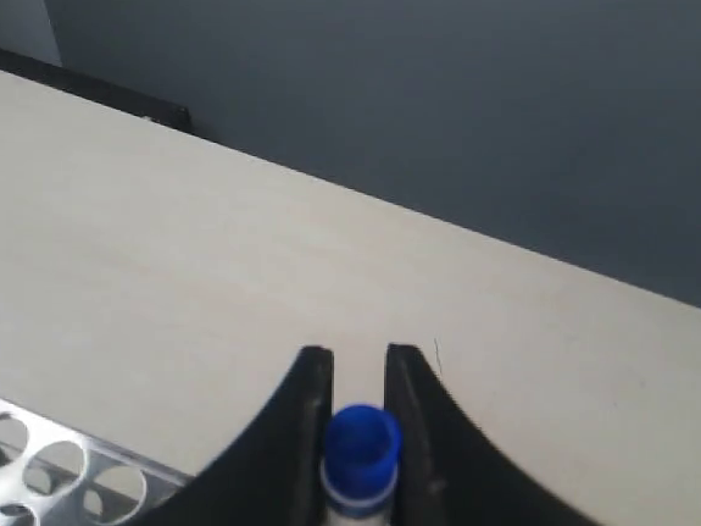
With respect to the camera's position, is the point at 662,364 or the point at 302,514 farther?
the point at 662,364

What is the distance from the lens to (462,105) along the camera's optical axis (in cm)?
76.4

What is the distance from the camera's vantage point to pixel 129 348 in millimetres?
386

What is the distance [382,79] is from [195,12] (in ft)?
1.05

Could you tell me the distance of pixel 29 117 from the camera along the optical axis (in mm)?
589

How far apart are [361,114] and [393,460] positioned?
799 mm

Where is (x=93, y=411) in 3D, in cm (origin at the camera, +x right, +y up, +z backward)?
(-14.5, -8.4, -35.2)

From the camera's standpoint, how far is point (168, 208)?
1.628 feet

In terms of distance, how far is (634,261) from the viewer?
0.78m

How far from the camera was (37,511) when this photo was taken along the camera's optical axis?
0.23 metres

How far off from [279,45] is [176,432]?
65.0 cm

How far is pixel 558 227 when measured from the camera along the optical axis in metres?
0.80

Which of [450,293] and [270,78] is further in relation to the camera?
[270,78]

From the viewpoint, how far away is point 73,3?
1027 millimetres

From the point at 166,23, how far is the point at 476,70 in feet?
1.69

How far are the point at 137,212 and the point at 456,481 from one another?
0.46 meters

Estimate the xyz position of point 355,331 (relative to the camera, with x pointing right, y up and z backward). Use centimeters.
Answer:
(0.3, -4.6, -40.8)

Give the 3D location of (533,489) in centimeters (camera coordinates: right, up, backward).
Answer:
(2.2, -2.7, -7.2)

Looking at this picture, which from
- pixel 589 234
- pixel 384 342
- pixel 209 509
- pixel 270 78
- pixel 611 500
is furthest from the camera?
pixel 270 78

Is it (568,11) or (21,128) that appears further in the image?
(568,11)

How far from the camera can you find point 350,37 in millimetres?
785

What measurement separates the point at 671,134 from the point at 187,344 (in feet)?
1.88

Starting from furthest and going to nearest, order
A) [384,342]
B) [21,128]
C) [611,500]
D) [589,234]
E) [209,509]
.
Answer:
[589,234] > [21,128] > [384,342] > [611,500] > [209,509]
